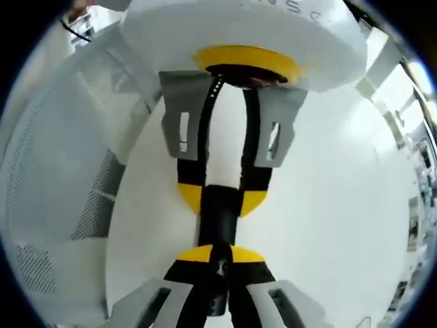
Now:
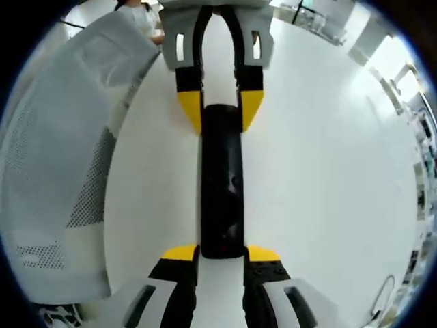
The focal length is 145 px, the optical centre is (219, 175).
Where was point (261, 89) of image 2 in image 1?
[265, 190]
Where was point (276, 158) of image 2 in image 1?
[265, 240]
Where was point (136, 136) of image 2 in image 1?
[136, 199]
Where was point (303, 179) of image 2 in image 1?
[286, 257]
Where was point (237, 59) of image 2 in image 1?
[246, 155]
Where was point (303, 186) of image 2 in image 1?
[284, 264]
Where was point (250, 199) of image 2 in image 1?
hidden
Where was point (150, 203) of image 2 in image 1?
[150, 265]
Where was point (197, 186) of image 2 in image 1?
hidden
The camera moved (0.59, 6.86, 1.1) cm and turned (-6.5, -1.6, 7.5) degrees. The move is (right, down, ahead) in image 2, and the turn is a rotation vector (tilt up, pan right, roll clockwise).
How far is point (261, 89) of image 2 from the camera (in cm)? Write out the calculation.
Same point in image 1: (265, 190)
Lens distortion: too large to triangulate
Estimated depth ≈ 10.7 cm
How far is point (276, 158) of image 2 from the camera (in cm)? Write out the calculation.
Same point in image 1: (265, 240)
Lens distortion: too large to triangulate
Estimated depth ≈ 14.4 cm
